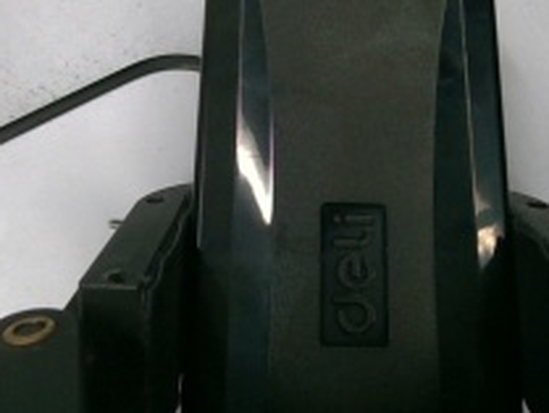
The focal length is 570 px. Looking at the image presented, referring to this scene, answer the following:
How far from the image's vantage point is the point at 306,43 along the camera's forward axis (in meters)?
0.082

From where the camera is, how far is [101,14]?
129 mm

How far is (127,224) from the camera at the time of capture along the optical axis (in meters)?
0.079

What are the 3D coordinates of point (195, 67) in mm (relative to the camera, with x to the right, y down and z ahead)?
(-17, -30, 124)

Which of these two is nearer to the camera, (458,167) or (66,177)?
(458,167)

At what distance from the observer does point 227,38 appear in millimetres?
82

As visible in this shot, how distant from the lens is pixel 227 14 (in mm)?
83

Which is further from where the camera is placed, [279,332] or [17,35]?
[17,35]

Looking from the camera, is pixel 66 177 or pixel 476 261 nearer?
pixel 476 261

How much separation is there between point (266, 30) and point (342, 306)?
0.133ft

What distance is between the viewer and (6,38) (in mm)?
127

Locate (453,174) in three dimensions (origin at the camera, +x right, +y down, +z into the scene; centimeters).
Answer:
(2.5, -0.4, 7.8)

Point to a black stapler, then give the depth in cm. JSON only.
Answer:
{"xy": [353, 172], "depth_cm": 7.8}

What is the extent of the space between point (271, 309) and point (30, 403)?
0.103 ft

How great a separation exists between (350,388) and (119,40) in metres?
0.093

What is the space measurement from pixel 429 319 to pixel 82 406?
4.3 centimetres

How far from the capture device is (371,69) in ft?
0.266

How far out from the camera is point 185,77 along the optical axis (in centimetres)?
12.3
